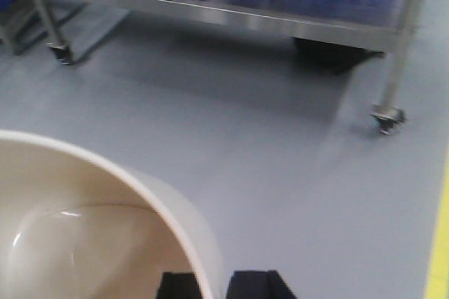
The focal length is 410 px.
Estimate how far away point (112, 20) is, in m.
2.10
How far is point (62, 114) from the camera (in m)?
1.66
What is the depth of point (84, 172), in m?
0.16
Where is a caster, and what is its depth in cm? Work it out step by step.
Position in the image: (391, 118)
Opposite edges: (387, 134), (389, 109)
Span in pixels = √((389 − 387)² + (134 − 109)²) = 25 px
Physical span ≈ 9.2 cm
Depth = focal length × physical span / span in pixels = 410 × 9.2 / 25 = 150.9 cm
